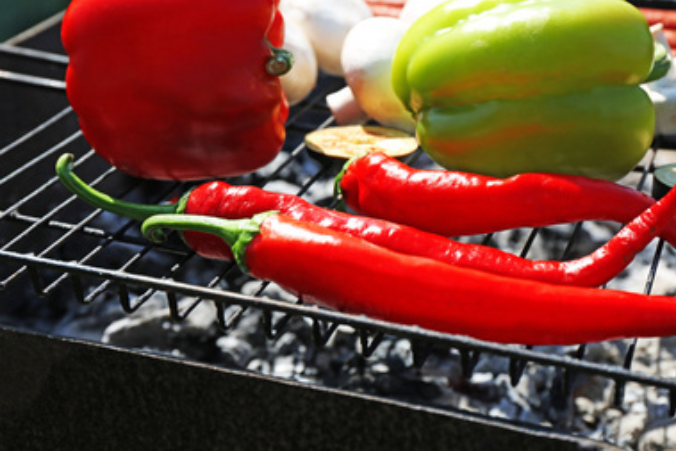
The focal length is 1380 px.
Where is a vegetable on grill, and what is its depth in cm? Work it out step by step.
Pixel: (384, 229)
Opposite edges: (63, 180), (641, 250)
Span in the image = sqrt((641 - 63)**2 + (250 - 180)**2) = 582 px
Real span ~ 20.3 cm
Distance from the camera = focal length * real span / span in the image = 1380 * 20.3 / 582 = 48.1 cm
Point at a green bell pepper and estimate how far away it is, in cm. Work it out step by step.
Pixel: (532, 79)
Opposite edges: (393, 79), (664, 68)
Span in the image = sqrt((664 - 393)**2 + (79 - 68)**2) = 271 px
Real span ~ 10.4 cm
Distance from the camera = focal length * real span / span in the image = 1380 * 10.4 / 271 = 53.0 cm
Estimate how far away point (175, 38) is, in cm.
54.8
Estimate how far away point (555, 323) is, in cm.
45.0
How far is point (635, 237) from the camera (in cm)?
47.4
